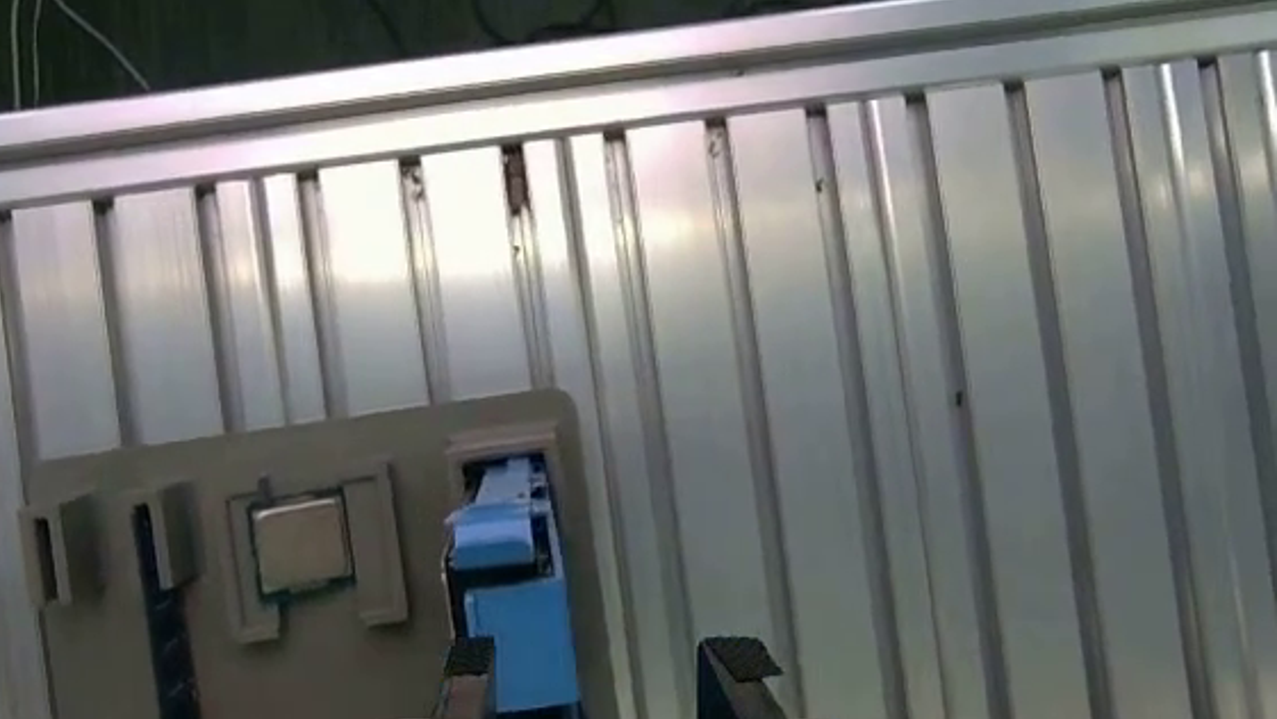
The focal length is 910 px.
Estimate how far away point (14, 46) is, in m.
1.192
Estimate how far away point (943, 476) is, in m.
0.351
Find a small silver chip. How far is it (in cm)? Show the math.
Pixel: (303, 556)
Edges: (256, 552), (344, 538)
Size in the image = √((344 - 256)² + (552 - 538)²) = 89 px
Actual size ≈ 3.2 cm
Depth = focal length · actual size / size in the image = 910 · 3.2 / 89 = 32.7 cm
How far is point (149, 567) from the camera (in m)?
0.314
